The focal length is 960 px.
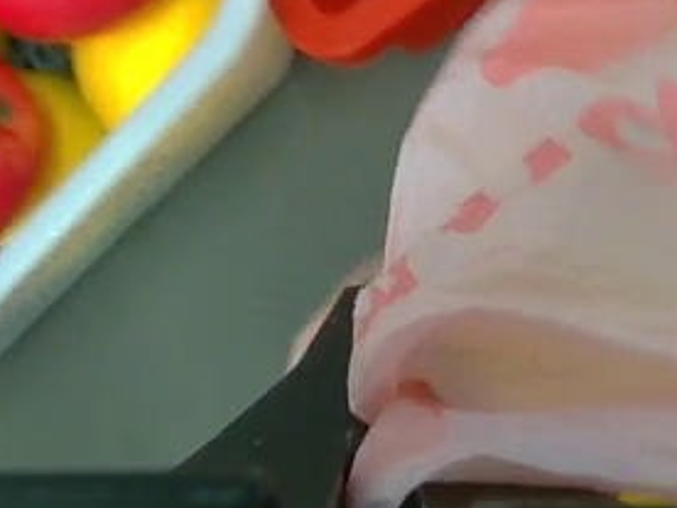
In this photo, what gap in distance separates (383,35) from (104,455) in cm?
23.1

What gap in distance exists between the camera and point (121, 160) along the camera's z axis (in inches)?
11.71

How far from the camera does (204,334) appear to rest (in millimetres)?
403

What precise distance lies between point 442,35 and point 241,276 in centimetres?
12.7

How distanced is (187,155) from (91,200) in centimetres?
7.9

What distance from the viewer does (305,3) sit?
30.2 centimetres

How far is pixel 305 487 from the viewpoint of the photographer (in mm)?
78

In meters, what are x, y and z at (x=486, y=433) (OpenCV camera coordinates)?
(0.014, 0.017, 0.090)

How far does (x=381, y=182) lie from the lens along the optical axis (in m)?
0.371

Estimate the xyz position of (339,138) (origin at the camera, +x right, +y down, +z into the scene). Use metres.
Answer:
(0.001, -0.046, 0.379)

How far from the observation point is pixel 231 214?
39.9cm

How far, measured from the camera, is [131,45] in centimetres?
33.4

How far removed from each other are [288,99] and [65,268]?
114 millimetres

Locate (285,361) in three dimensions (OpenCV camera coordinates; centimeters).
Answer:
(-2.1, 4.2, 38.6)

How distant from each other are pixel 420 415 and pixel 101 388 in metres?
0.351

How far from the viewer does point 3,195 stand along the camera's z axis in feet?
1.063

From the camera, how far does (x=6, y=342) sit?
42.8 centimetres
